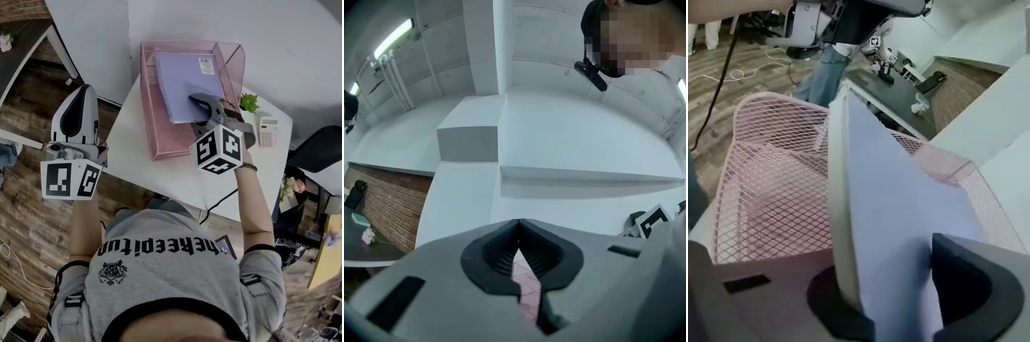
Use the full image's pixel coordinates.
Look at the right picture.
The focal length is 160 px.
Prompt: Which one is deeper in the image, the spot at <909, 120> or the spot at <952, 75>?
Response: spot at <952, 75>

Prompt: Find the distance between the spot at <802, 27> and the camera. [centimetres]
Response: 14.8

Prompt: Depth ordering question: the spot at <970, 150> in front of the spot at <938, 110> relative to the camera?
Response: yep

Prompt: Tell me the distance between the spot at <938, 110> and the spot at <984, 68>. [centimetres]
Response: 64.9

Prompt: What's the range from the camera to the spot at <910, 129>, in centimetres?
Response: 102.5

